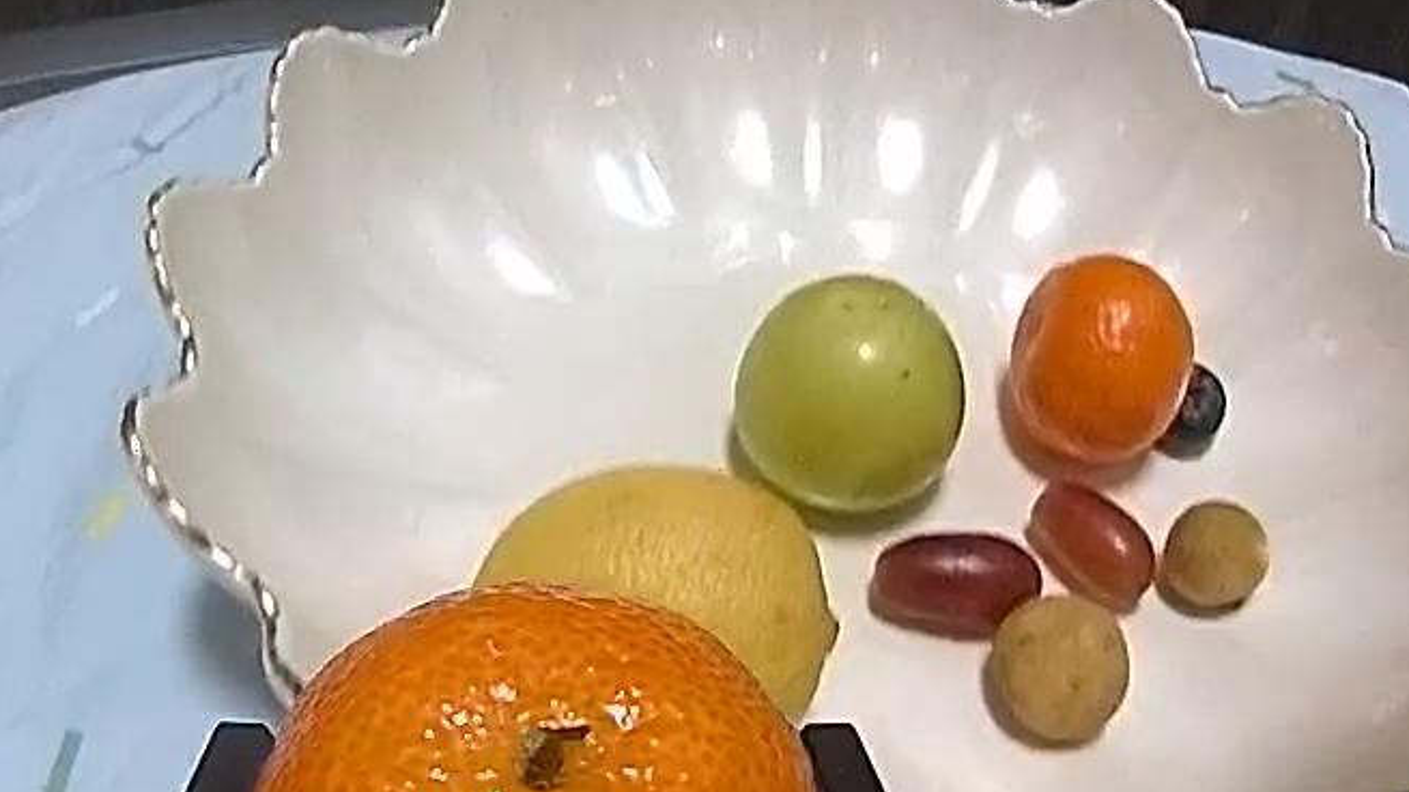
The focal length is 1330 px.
What horizontal direction, left or right, takes the white scalloped bowl at column 504, row 244 to the green fruit at column 850, row 379 in this picture?
Right
The white scalloped bowl at column 504, row 244 is fixed in place; which horizontal direction should the lemon be shifted to reach it?
Left
Imagine the robot picked up the white scalloped bowl at column 504, row 244 and placed it at the lemon. Would it have moved the object closer to the camera or farther from the camera?
Closer
Is the green fruit at column 850, row 379 narrow enough to fit between gripper fingers that open to 0.8 in?
Nope
